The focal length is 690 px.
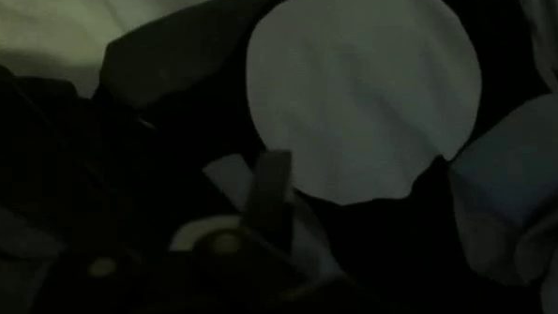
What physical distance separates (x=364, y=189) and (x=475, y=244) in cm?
5.9

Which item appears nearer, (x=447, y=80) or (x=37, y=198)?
(x=447, y=80)

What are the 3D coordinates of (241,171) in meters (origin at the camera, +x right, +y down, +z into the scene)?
(-0.016, 0.006, 0.312)

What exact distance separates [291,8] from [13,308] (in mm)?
275

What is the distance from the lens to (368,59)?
11.50 inches

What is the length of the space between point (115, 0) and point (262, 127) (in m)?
0.194

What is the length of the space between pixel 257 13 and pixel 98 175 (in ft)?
0.336

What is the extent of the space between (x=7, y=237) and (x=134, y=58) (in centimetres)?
13.4

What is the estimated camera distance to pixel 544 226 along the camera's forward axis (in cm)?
30.6

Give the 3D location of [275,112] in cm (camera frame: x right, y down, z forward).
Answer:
(-0.1, -2.0, 30.2)

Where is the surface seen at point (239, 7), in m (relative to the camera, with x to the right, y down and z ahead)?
(-0.018, -0.070, 0.317)

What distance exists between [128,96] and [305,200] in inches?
3.63

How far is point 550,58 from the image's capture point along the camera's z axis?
0.310m

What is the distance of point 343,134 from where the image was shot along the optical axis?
303 millimetres

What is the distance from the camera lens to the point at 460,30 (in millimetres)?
293

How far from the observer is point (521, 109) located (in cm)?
29.5

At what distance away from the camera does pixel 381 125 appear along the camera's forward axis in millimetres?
299

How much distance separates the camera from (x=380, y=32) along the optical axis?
0.953 feet

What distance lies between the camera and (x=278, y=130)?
0.995ft
